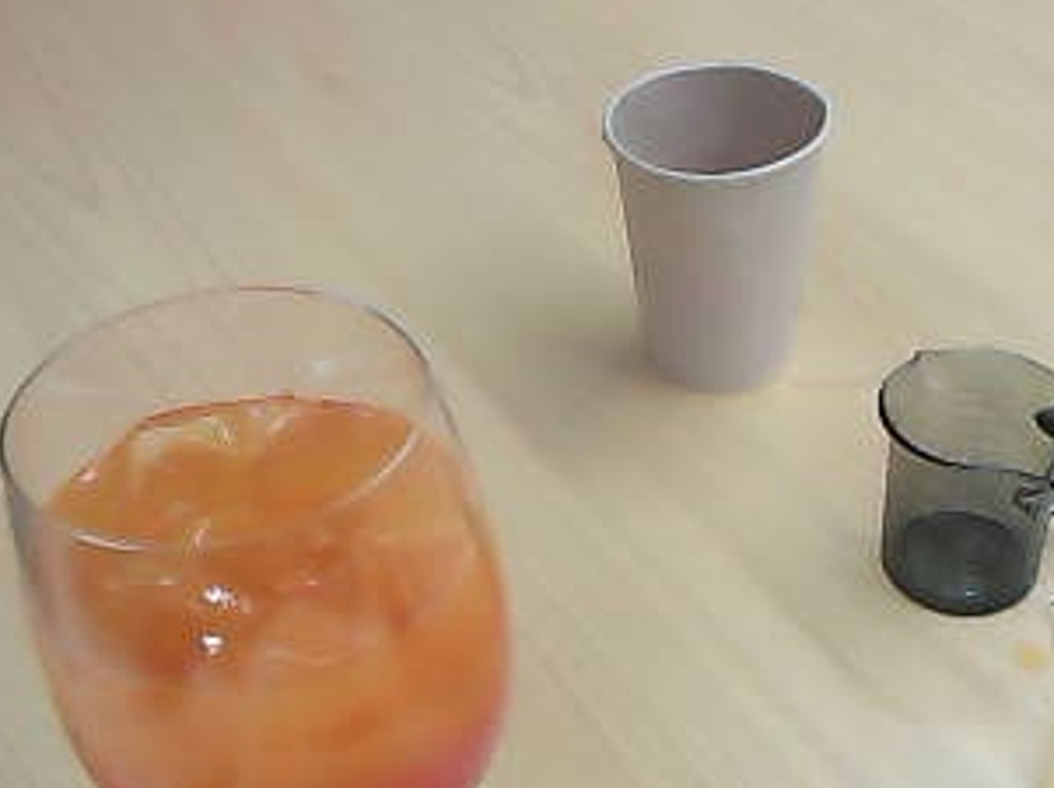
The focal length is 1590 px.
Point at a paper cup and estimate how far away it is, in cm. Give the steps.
Pixel: (712, 145)
Endpoints: (716, 64), (716, 390)
Apparent size = 390 - 64 = 326 px
Actual size: about 11.1 cm
Depth = focal length * actual size / apparent size = 1590 * 11.1 / 326 = 54.1 cm
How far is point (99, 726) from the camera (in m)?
0.24
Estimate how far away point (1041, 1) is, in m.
0.79
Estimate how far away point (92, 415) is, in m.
0.25
